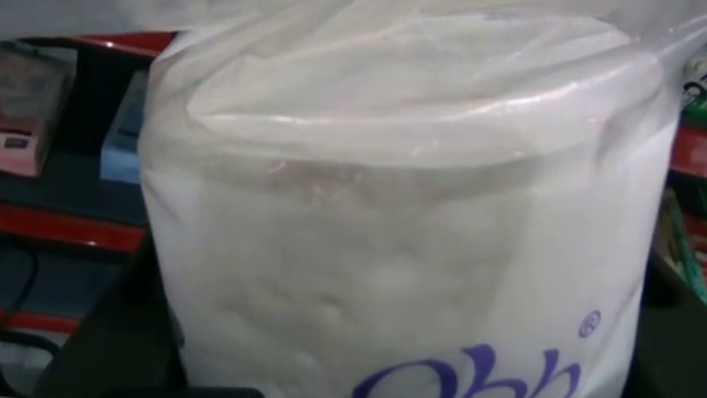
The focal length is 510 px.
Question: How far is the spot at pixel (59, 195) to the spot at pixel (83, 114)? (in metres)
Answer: Roughly 0.133 m in a straight line.

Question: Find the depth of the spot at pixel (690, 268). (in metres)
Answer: The depth is 0.893 m.

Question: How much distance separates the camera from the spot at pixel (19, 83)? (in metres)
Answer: 0.699 m or so.

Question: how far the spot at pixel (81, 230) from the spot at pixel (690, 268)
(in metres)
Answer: 0.984 m

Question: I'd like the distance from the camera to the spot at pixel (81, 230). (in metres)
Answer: About 0.695 m from the camera.

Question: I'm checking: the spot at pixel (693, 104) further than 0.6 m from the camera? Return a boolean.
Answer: False

